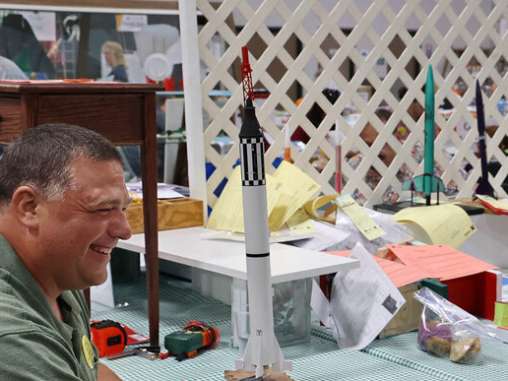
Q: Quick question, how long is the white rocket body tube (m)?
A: About 0.5 m.
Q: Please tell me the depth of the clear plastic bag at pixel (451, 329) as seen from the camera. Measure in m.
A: About 2.6 m.
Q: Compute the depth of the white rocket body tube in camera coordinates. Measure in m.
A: About 2.3 m.
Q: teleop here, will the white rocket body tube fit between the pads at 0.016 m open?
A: No.
